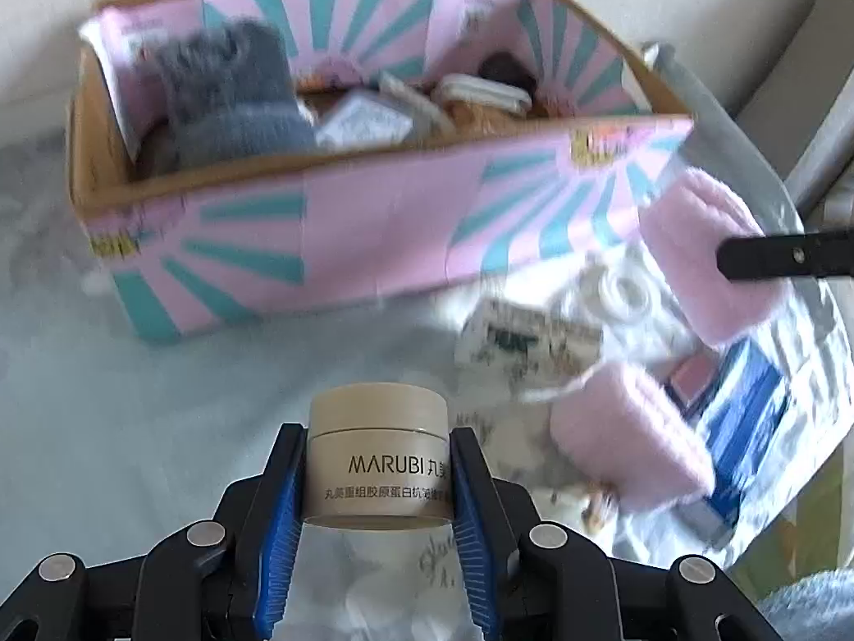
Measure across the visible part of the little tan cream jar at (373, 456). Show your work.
Real span ≈ 3.2 cm
Endpoints: (306, 456), (449, 456)
Apparent span = 449 − 306 = 143 px
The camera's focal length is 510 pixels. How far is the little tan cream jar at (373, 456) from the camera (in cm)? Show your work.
Distance from the camera = focal length × real span ÷ apparent span = 510 × 3.2 ÷ 143 = 11.4 cm
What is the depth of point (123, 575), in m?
0.073
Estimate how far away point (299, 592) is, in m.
0.213
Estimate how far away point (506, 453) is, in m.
0.254
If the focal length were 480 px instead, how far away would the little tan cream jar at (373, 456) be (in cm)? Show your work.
Distance from the camera = focal length × real span ÷ apparent span = 480 × 3.2 ÷ 143 = 10.7 cm
